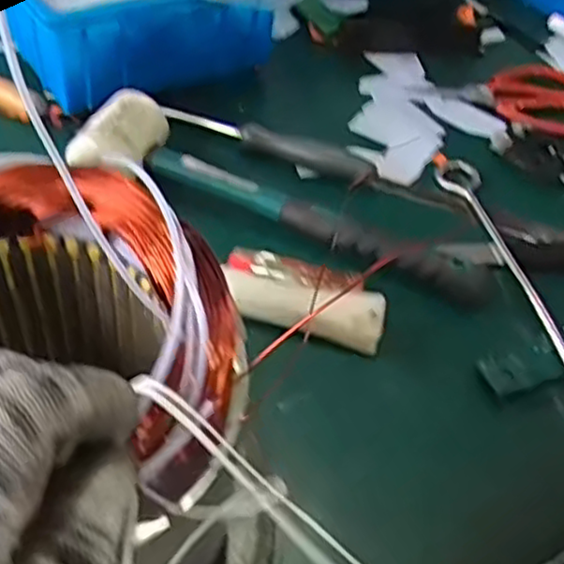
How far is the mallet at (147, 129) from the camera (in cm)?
48.9
